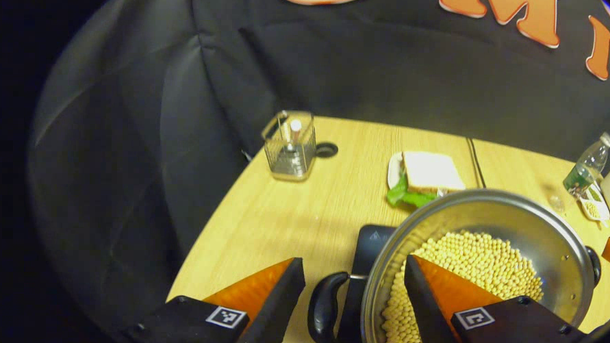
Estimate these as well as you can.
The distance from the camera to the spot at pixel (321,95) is 51 centimeters.
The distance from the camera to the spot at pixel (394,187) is 32 centimeters.
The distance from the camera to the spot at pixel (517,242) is 15 centimeters.
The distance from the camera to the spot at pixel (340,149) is 44 centimeters.
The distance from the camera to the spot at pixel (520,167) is 33 centimeters.
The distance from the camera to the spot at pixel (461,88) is 36 centimeters.
